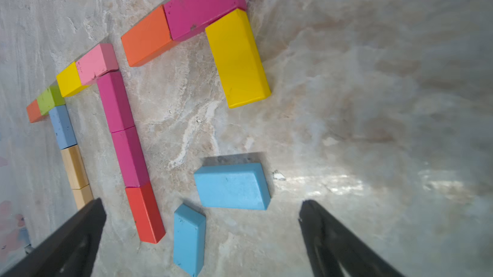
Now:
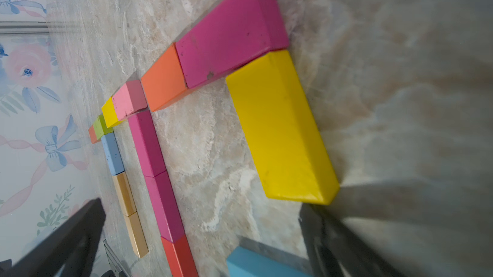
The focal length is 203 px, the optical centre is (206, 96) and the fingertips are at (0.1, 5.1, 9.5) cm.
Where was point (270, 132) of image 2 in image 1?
[234, 61]
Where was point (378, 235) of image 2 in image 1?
[289, 117]
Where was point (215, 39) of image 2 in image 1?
[199, 1]
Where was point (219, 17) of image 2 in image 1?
out of view
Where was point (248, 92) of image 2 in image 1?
[221, 36]
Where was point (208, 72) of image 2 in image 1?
[192, 25]
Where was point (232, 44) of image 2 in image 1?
[212, 4]
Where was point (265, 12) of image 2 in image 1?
out of view
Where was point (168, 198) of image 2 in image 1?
[135, 149]
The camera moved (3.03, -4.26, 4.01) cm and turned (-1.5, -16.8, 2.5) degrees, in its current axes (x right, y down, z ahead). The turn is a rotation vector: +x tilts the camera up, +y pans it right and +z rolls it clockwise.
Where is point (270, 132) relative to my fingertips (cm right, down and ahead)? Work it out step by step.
In image 1: (234, 61)
Lens distortion: small
With the camera's turn undone = (234, 61) rotated by (1.5, 16.8, -2.5) degrees = (298, 49)
Disparity in y = 49 - 132 = -83 px
Pixels from centre = 49 - 96 = -47 px
Depth = (focal length × move down - pixels from centre × move ahead) / disparity = (203 × (-4.26) - (-47) × 4.01) / (-83) = (-864.78 - (-188.47)) / (-83) = -676.31 / (-83) = 8.1 cm
Right of the camera = (x - centre x) × depth / focal length = (270 - 206) × 8.1 / 203 = 2.6 cm
Down from the camera = (y - centre y) × depth / focal length = (132 - 96) × 8.1 / 203 = 1.4 cm
From the fingertips = (right, down, depth) - fingertips = (2.6, 1.4, 8.1) - (0.1, 5.1, 9.5) = (2.5, -3.7, -1.4) cm
Between the fingers? no
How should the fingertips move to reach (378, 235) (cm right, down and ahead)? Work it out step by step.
In image 1: (289, 117)
Lens distortion: small
With the camera's turn undone = (289, 117) rotated by (1.5, 16.8, -2.5) degrees = (371, 109)
Disparity in y = 109 - 235 = -126 px
Pixels from centre = 109 - 96 = 13 px
Depth = (focal length × move down - pixels from centre × move ahead) / disparity = (203 × (-4.26) - 13 × 4.01) / (-126) = (-864.78 - 52.13) / (-126) = -916.91 / (-126) = 7.3 cm
Right of the camera ≈ 6.2 cm
Down from the camera ≈ 4.7 cm
From the fingertips = (right, down, depth) - fingertips = (6.2, 4.7, 7.3) - (0.1, 5.1, 9.5) = (6.1, -0.4, -2.2) cm
Between the fingers? no
